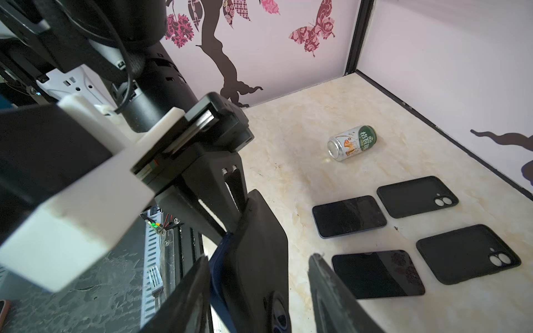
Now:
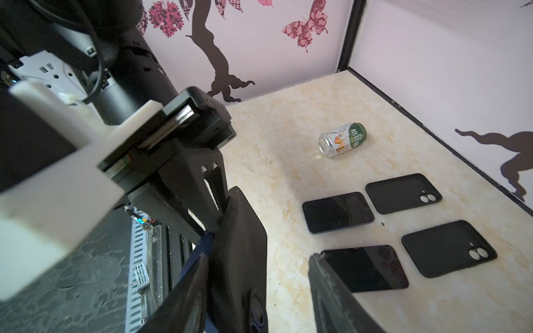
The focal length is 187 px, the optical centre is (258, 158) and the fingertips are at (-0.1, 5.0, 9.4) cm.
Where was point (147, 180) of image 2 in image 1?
[172, 183]
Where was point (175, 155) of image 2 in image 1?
[197, 158]
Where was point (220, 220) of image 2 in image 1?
[239, 221]
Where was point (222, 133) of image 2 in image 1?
[240, 136]
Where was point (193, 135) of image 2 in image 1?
[214, 139]
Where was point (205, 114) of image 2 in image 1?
[224, 118]
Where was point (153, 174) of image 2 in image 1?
[177, 177]
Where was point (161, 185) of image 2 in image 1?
[185, 188]
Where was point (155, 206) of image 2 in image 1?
[180, 208]
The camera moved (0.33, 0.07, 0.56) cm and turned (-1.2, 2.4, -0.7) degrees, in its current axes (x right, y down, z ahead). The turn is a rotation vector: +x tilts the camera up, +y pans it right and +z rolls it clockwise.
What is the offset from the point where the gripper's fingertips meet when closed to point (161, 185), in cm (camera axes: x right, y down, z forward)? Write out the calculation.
Match in image 1: (185, 188)
Lens distortion: small, but non-square pixels can throw off triangulation
Depth ≈ 12.1 cm
Right of the camera = (x − centre x) × depth ÷ focal length = (161 − 258) × 12.1 ÷ 187 = -6.3 cm
Down from the camera = (y − centre y) × depth ÷ focal length = (185 − 158) × 12.1 ÷ 187 = 1.7 cm
Offset = (right, down, depth) − fingertips = (-6.3, 1.7, 12.1) − (-0.1, 5.0, 9.4) = (-6.2, -3.3, 2.7) cm
Is that point where the fingertips would close? no
